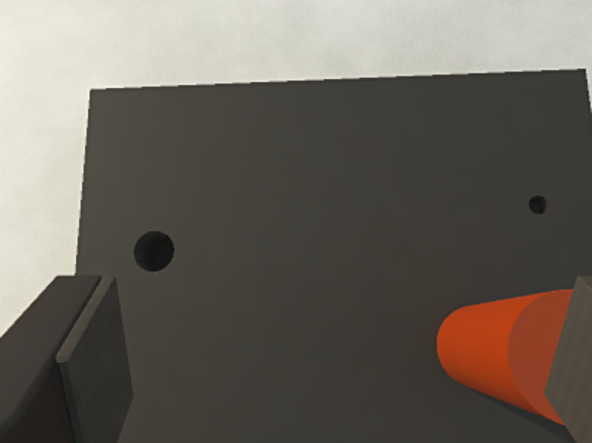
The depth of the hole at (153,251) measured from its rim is 22 mm.
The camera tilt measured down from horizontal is 77°.
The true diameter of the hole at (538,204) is 7 mm.
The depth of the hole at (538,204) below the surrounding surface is 8 mm.
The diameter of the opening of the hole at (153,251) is 15 mm.
